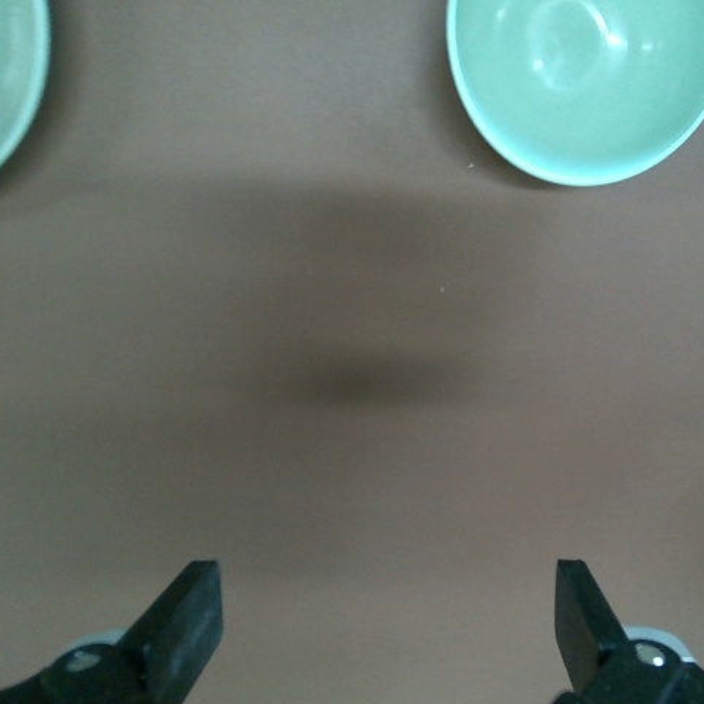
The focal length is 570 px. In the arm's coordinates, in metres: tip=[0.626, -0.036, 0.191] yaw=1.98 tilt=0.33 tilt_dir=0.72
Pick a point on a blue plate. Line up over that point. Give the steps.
Blue plate: pixel (8, 62)
Spot straight below the gripper: (373, 335)
Error right in the image: about -0.165 m
Error up in the image: about 0.149 m
Image right, in the arm's axes = (cos(yaw), sin(yaw)) = (cos(1.98), sin(1.98)) = (-0.398, 0.917)
Image up, in the arm's axes = (-sin(yaw), cos(yaw)) = (-0.917, -0.398)
Move = error right * image right + error up * image up = -0.165 * (-0.398, 0.917) + 0.149 * (-0.917, -0.398) = (-0.071, -0.211) m
Target = tip + move = (0.626, -0.036) + (-0.071, -0.211) = (0.555, -0.247) m
Length of the move = sqrt((-0.071)^2 + (-0.211)^2) = 0.223 m
Lined up before the move (within 0.02 m)? 0.223 >= 0.02, so no
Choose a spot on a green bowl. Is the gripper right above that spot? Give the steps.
Green bowl: pixel (585, 91)
Spot straight below the gripper: (373, 335)
Error right in the image: about 0.117 m
Error up in the image: about 0.134 m
Image right, in the arm's axes = (cos(yaw), sin(yaw)) = (cos(1.98), sin(1.98)) = (-0.398, 0.917)
Image up, in the arm's axes = (-sin(yaw), cos(yaw)) = (-0.917, -0.398)
Move = error right * image right + error up * image up = 0.117 * (-0.398, 0.917) + 0.134 * (-0.917, -0.398) = (-0.169, 0.054) m
Target = tip + move = (0.626, -0.036) + (-0.169, 0.054) = (0.457, 0.018) m
Length of the move = sqrt((-0.169)^2 + 0.054^2) = 0.177 m
Lined up (within 0.02 m)? 0.177 >= 0.02, so no
